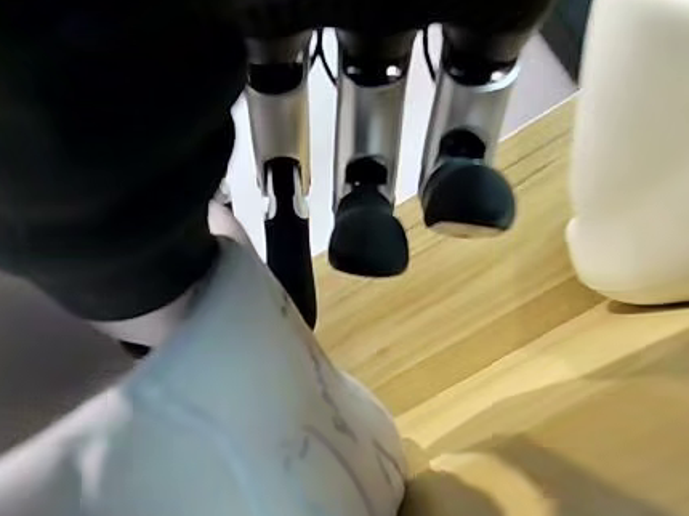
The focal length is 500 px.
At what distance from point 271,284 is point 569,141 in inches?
5.90

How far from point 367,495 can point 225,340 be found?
1.52 inches

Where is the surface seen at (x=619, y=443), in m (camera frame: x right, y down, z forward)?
(0.041, 0.028, 0.082)

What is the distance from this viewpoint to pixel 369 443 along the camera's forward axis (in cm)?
9.0

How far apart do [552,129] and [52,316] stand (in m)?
0.17

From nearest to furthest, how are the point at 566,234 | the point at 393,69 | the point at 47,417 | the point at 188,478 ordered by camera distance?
the point at 188,478 < the point at 47,417 < the point at 393,69 < the point at 566,234

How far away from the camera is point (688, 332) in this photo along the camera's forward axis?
4.53 inches

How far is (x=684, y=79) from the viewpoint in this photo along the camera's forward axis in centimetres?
11.1

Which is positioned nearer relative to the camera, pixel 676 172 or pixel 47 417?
pixel 47 417

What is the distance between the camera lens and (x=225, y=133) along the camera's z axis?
0.213 feet

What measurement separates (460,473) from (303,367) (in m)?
0.04

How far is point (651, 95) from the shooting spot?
11.9cm

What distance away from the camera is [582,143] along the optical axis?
146mm

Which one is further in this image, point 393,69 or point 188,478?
point 393,69

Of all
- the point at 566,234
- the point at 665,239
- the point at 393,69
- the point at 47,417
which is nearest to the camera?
the point at 47,417

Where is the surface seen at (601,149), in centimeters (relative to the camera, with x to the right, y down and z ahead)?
(6.2, -2.6, 13.7)

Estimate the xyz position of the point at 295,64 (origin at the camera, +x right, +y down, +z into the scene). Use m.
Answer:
(-0.010, -0.039, 0.104)

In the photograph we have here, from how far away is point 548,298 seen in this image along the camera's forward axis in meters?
0.18

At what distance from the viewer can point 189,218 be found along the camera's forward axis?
63mm

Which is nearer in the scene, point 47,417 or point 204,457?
point 204,457

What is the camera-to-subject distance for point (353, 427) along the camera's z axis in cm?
8.7

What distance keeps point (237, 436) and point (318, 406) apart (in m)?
0.02

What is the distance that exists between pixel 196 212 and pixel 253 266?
0.58 inches
